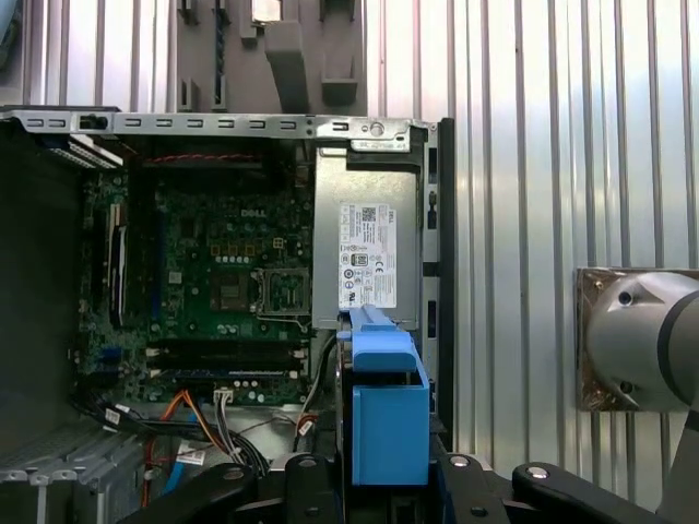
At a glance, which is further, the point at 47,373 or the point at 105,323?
the point at 105,323

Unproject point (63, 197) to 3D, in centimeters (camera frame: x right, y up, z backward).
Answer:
(-28.0, 6.9, -42.4)

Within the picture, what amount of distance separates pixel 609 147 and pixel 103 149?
0.54 metres

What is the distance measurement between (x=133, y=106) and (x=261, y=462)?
1.327 feet

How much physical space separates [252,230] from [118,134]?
17.6 cm

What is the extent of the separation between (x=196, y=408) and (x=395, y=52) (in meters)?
0.44

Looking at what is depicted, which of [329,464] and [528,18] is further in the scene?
[528,18]

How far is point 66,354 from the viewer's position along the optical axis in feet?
1.41

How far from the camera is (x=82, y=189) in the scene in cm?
45.7

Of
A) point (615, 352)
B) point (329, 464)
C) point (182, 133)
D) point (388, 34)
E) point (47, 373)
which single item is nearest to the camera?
point (329, 464)

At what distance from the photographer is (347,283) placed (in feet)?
1.05

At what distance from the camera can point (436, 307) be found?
31.2 cm

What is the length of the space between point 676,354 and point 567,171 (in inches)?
8.83

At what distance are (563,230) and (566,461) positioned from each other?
0.26 meters

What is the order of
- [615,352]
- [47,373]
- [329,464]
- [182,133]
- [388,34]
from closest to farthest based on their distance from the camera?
[329,464]
[182,133]
[47,373]
[615,352]
[388,34]

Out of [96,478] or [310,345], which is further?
[310,345]

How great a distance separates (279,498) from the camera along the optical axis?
0.343ft

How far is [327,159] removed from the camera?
0.33 metres

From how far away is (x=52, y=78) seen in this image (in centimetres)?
48.3

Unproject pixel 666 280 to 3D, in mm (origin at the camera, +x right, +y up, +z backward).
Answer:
(334, -14, -447)

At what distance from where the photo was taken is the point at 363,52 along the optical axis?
49.2 centimetres

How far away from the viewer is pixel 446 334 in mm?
310

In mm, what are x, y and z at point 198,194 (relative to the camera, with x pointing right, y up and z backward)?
(-159, 77, -463)
